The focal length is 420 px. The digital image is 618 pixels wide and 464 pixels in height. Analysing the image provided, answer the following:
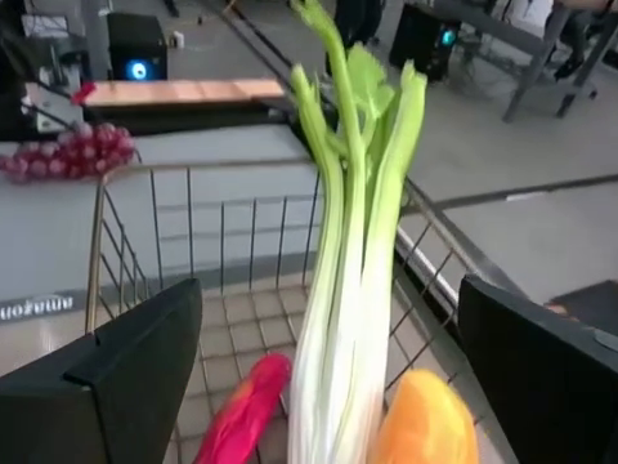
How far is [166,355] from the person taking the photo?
0.268ft

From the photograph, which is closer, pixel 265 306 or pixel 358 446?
pixel 358 446

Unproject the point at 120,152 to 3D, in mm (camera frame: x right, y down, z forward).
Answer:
(-207, -87, 453)

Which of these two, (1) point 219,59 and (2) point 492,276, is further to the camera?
(1) point 219,59

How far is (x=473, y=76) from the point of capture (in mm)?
3733

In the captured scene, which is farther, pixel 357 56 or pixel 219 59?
pixel 219 59

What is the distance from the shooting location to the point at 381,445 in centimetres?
23.5

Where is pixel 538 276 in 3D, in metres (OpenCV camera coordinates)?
(0.969, 0.187, 1.781)

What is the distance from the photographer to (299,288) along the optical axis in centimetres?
39.6

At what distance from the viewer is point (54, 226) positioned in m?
0.400

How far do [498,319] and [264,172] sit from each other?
0.465 meters

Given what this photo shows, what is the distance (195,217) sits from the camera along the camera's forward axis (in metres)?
0.447

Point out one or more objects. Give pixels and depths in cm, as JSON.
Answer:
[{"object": "leek", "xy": [348, 258], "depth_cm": 28.4}]

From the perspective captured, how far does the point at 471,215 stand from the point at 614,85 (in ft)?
10.836

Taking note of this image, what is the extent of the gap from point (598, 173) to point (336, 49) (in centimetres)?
296.2

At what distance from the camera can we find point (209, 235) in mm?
430

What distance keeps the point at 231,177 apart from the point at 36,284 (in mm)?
241

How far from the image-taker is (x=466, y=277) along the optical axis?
104 millimetres
